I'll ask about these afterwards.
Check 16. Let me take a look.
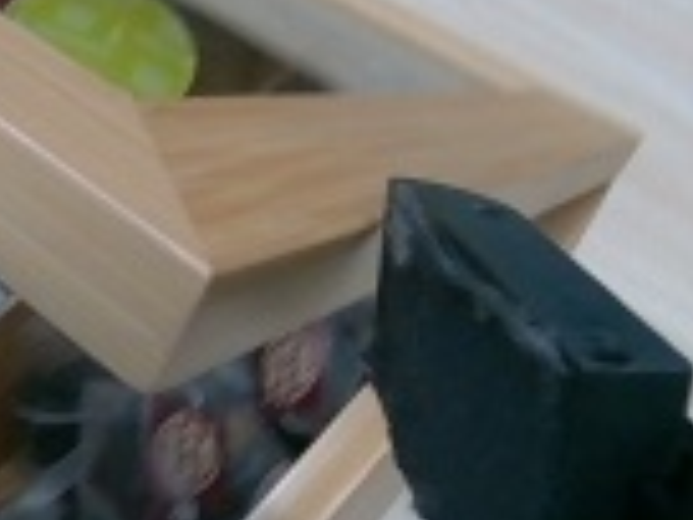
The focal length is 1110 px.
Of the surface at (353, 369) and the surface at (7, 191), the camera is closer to the surface at (7, 191).
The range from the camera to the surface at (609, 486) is 3.0in.
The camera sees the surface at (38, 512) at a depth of 9.2in.
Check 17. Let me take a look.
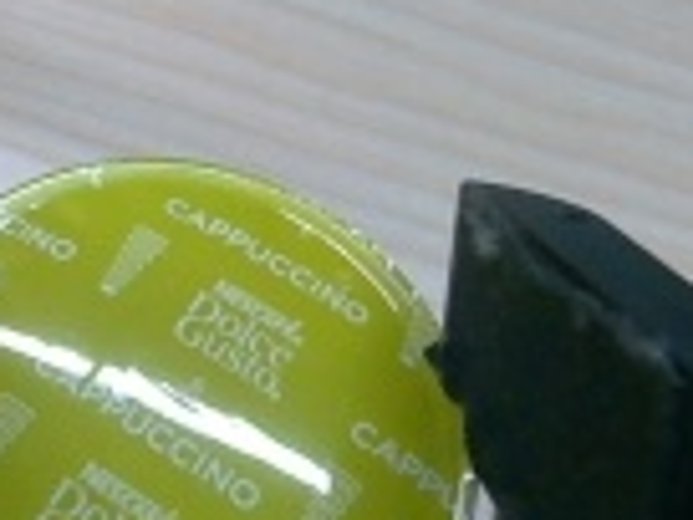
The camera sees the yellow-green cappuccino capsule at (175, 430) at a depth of 3.3in.
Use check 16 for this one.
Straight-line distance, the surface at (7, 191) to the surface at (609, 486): 1.9in.
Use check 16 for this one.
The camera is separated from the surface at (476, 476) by 3.2in.
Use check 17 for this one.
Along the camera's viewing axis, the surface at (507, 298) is 3.4in out.
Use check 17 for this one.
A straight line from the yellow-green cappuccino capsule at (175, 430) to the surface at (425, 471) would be 0.8in long.
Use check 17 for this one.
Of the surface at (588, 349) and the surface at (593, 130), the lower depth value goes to the surface at (588, 349).
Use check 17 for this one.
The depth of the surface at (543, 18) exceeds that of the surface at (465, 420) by 6.2in.
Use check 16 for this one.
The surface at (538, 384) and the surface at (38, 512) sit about 7.2in from each other.
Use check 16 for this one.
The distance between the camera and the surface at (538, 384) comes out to 2.9in.
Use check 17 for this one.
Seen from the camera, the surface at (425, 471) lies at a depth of 3.5in.
